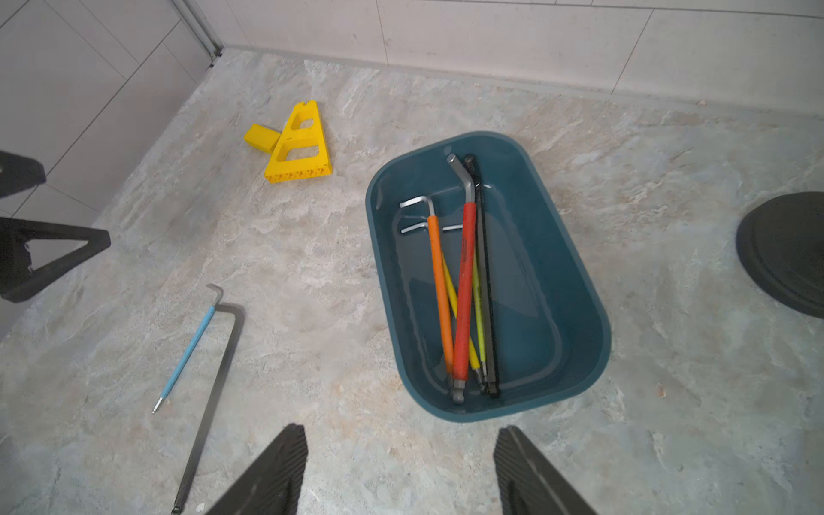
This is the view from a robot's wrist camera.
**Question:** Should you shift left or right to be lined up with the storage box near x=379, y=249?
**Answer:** Should be left.

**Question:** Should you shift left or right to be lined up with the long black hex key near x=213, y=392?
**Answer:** Should be left.

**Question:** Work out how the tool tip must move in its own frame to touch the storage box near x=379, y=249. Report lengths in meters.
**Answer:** Shift 0.024m left, 0.021m down and 0.193m forward.

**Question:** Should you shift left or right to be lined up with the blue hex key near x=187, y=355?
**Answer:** Should be left.

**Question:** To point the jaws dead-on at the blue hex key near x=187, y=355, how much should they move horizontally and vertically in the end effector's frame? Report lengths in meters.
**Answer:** Move the gripper 0.266m left and 0.160m down.

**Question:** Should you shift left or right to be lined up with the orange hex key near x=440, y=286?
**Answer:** Should be right.

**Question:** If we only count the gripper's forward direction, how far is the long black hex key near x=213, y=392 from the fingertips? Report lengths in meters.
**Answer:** Looks like 0.172m.

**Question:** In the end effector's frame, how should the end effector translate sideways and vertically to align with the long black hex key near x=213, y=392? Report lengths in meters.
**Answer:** The gripper should go 0.216m left and 0.177m down.

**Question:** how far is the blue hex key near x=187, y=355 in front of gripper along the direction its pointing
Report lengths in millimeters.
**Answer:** Still 209mm.

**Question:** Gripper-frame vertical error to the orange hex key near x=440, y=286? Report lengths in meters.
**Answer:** Shift 0.064m down.

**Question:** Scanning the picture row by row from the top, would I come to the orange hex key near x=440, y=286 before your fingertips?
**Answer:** Yes.

